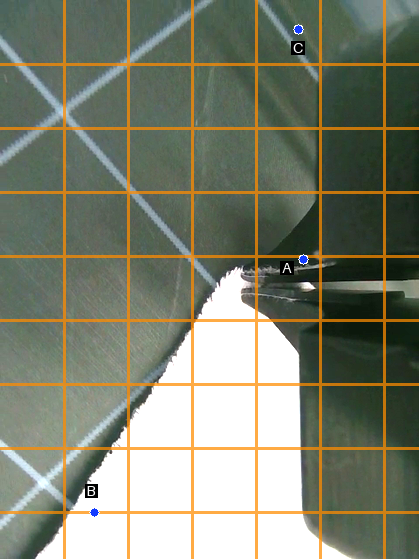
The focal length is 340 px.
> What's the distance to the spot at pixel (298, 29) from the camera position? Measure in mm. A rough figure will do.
162 millimetres
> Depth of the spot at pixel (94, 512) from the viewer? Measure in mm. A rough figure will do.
139 millimetres
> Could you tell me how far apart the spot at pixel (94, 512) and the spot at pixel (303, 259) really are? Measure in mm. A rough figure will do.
136 millimetres
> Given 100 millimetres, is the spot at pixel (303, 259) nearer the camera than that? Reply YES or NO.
YES
